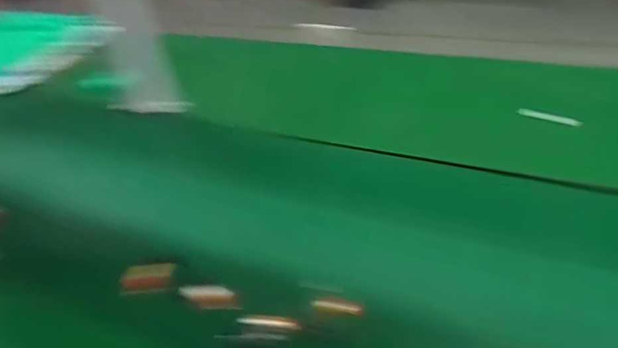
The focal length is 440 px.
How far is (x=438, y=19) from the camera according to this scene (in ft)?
8.183

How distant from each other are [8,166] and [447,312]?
0.997 meters

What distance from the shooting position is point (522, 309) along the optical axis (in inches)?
27.32

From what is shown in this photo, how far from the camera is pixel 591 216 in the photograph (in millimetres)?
674

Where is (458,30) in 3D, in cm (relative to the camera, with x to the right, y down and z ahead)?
(85.1, -81.8, 249.4)

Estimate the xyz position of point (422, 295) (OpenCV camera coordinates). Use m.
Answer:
(0.194, 0.205, 0.740)

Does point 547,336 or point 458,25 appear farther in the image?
point 458,25

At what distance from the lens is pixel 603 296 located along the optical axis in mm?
639

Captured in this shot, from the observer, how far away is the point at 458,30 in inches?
98.30

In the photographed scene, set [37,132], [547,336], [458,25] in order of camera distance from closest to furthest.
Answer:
[547,336] < [37,132] < [458,25]

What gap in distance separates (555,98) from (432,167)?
0.232 m

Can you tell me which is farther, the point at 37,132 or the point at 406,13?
the point at 406,13

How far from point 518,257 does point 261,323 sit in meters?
0.483

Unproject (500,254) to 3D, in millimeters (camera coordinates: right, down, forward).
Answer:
(321, 135, 729)

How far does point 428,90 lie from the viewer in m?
0.779

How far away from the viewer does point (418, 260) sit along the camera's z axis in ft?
2.481

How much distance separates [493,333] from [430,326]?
9.8 cm

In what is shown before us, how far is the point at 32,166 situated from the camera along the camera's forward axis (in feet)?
3.531

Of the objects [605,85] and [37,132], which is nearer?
[605,85]

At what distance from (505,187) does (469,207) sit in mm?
67

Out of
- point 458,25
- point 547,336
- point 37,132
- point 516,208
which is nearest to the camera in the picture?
point 547,336

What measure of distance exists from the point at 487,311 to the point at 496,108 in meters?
0.347

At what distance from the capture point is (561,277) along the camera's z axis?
2.233 feet
